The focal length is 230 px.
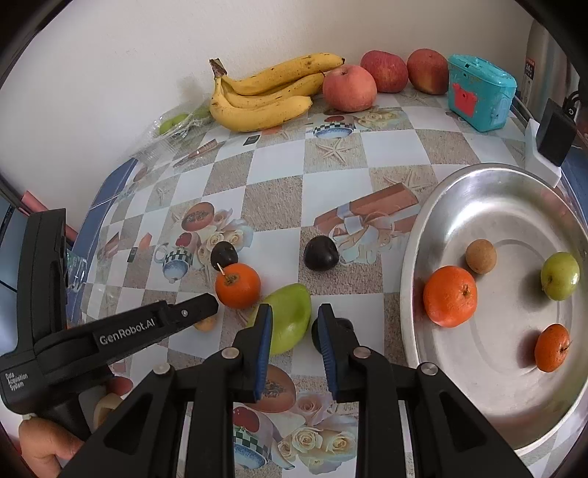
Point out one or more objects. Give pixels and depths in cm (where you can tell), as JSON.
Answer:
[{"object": "teal box", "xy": [481, 92]}, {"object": "checkered table", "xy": [279, 169], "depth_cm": 23.6}, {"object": "steel tray", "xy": [415, 235], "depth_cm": 13.0}, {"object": "green mango", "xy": [289, 320], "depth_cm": 13.6}, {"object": "dark fruit", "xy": [316, 333]}]

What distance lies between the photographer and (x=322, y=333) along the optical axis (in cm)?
10.2

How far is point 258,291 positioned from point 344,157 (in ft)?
0.523

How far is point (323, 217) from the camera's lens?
0.638ft

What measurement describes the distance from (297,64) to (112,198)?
0.513 metres

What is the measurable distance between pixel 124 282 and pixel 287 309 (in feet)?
0.880

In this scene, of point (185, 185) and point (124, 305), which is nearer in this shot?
point (124, 305)

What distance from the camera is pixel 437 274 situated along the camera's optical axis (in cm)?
12.1

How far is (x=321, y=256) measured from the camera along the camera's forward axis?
0.517 feet

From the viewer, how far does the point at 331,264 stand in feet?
0.522

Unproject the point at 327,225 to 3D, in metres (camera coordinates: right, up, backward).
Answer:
(0.029, 0.023, -0.190)

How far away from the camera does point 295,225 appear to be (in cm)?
20.1

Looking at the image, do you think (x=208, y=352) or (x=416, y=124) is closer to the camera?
(x=208, y=352)

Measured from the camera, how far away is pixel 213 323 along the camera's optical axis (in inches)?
7.27

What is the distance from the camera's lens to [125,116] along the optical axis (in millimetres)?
383

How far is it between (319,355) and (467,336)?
11.1cm

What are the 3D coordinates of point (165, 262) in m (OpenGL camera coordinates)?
(-0.152, -0.012, -0.241)

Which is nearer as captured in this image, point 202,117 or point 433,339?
point 433,339
